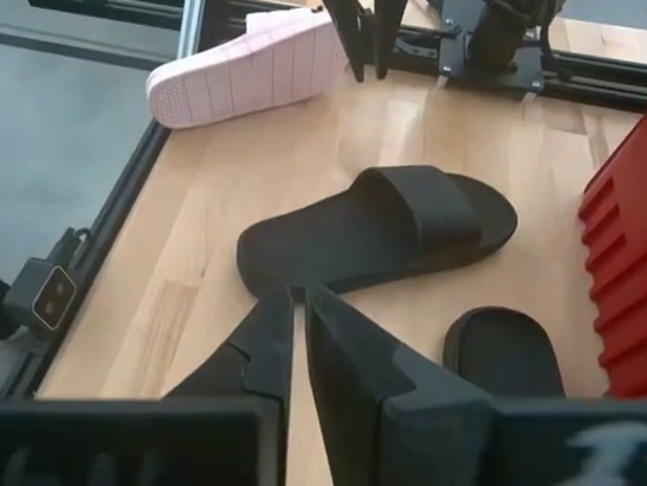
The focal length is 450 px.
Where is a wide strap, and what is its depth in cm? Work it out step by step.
Position in the image: (417, 185)
Opposite edges: (382, 168), (476, 245)
Apparent size = √((476 − 382)² + (245 − 168)²) = 122 px
Physical size ≈ 10.6 cm
Distance from the camera = focal length × physical size / apparent size = 450 × 10.6 / 122 = 39.1 cm
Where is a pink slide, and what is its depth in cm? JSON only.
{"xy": [281, 64], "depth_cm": 49.2}
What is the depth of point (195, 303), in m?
0.406
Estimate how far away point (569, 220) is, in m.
0.465
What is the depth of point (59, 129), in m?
1.695
